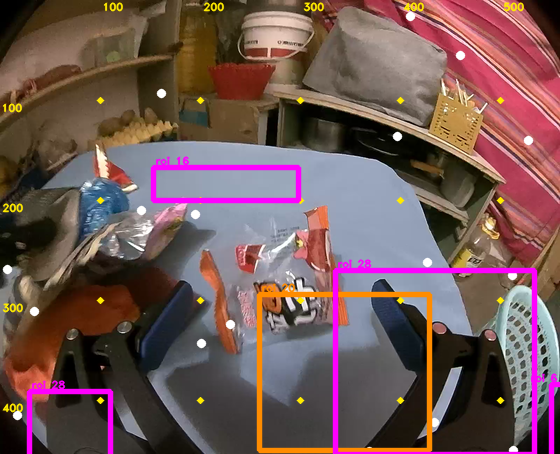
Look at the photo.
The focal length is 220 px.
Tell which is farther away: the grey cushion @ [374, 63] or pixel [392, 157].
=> pixel [392, 157]
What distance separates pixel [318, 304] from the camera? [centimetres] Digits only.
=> 10.8
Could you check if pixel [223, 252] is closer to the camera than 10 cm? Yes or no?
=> No.
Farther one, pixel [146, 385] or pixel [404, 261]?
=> pixel [404, 261]
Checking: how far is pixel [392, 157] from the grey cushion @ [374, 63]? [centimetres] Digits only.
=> 32.2
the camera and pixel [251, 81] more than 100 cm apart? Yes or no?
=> No.
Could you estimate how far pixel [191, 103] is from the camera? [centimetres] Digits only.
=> 61.2
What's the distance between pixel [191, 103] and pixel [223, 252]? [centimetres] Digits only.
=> 65.7
